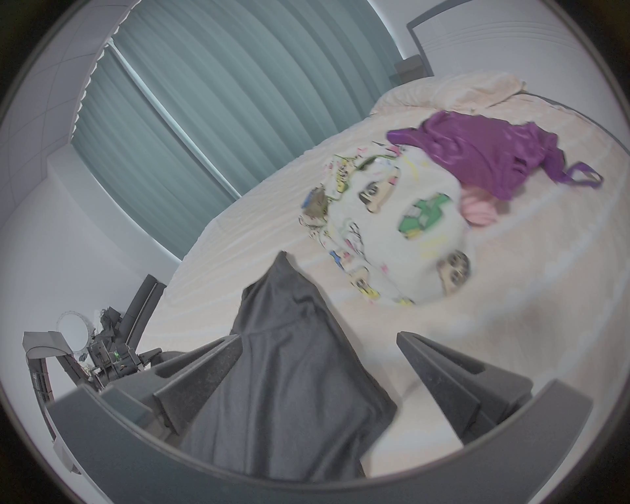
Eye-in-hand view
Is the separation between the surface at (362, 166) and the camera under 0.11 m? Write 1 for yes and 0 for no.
0
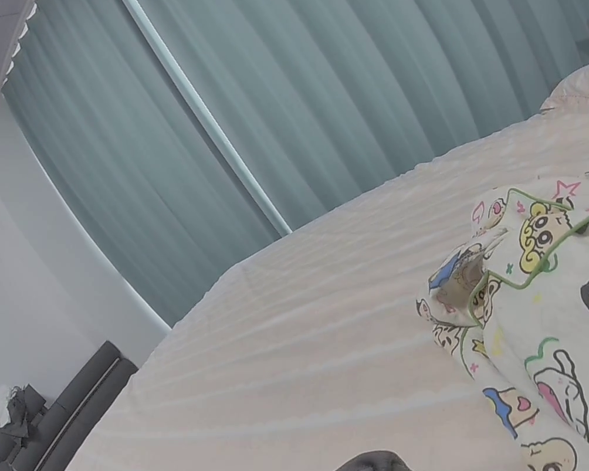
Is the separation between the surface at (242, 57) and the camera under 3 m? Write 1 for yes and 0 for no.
1
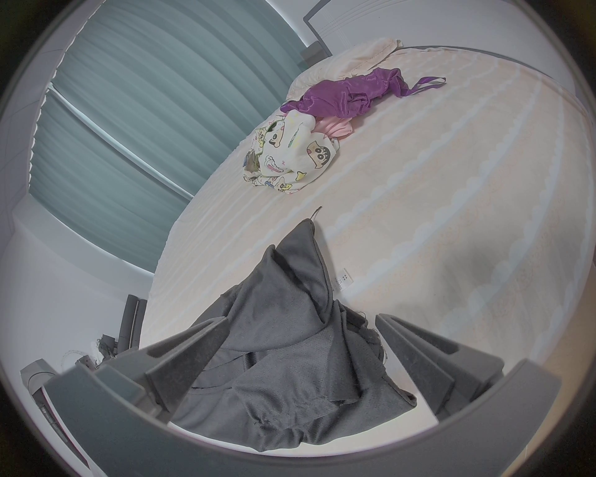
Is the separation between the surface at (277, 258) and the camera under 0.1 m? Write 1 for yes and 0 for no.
0
